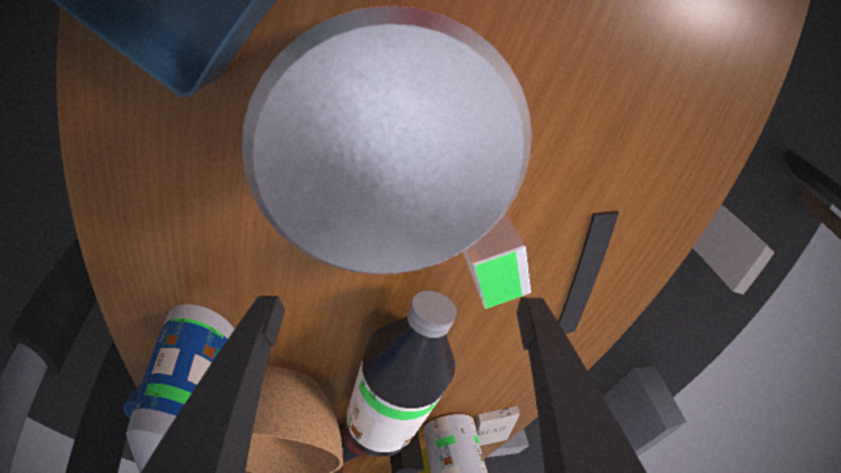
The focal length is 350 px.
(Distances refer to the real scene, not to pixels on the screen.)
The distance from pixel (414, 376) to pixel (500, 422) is 27 cm.
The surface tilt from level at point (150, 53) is 90 deg.
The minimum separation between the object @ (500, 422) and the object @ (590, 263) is 16 cm.
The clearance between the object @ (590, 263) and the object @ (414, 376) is 12 cm.
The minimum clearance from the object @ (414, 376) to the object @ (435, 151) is 9 cm.
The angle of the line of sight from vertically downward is 37 deg.
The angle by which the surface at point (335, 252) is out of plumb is 90 deg.
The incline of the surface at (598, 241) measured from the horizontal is 0 deg.
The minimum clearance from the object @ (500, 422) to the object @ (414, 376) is 12 cm.
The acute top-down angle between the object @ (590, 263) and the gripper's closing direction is 89 deg.
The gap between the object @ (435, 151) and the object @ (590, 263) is 14 cm.
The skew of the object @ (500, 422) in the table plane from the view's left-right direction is 88 deg.
